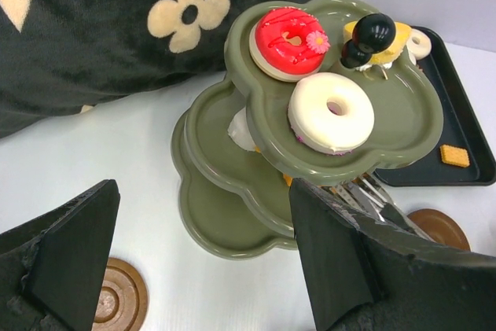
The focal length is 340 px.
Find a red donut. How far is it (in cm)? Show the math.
Pixel: (289, 44)
Opposite edges: (262, 17), (315, 70)
Size in the image = sqrt((315 - 262)**2 + (70 - 17)**2) = 75 px
Actual size ~ 6.4 cm
Depth = focal length * actual size / size in the image = 340 * 6.4 / 75 = 29.0 cm
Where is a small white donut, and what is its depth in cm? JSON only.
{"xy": [419, 44], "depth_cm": 66.4}
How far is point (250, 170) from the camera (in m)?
0.377
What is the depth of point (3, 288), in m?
0.065
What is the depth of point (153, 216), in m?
0.474
